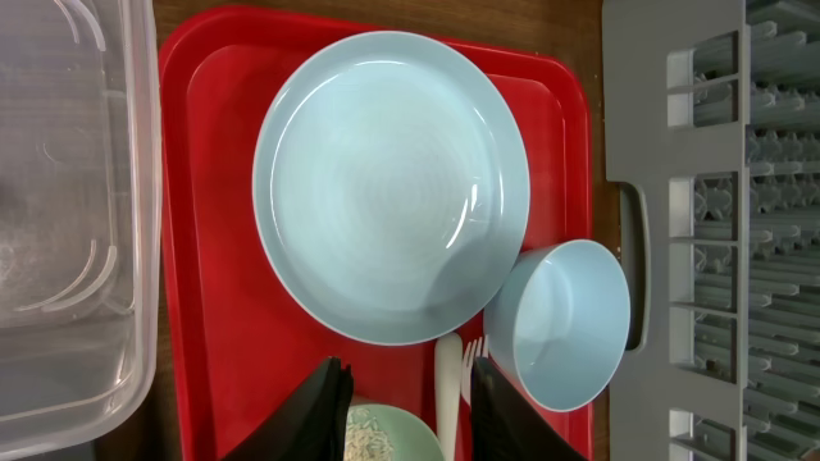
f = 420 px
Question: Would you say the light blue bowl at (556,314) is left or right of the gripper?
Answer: Right

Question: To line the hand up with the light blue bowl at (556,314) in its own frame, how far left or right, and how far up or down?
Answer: 11.9 centimetres to the right; 13.6 centimetres down

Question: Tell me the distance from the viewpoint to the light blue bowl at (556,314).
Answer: 33.7 centimetres

